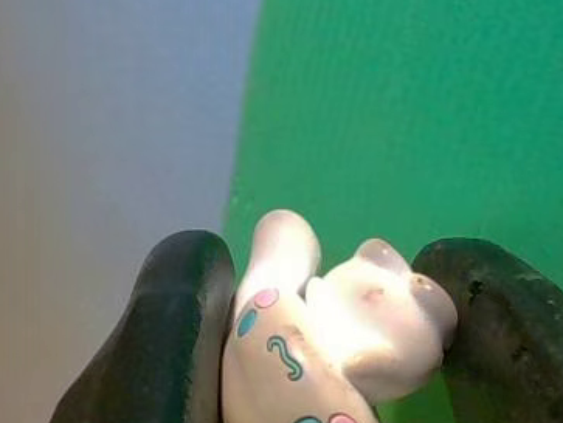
Q: Say the depth of pixel column 78, row 411.
A: 0.061 m.
Q: Depth estimate for pixel column 188, row 318, please.
A: 0.072 m.
Q: Check if pixel column 238, row 205 is closer to camera than pixel column 532, row 78.
A: No.
Q: Is pixel column 214, row 157 more remote from the camera than pixel column 399, row 90?
A: Yes.
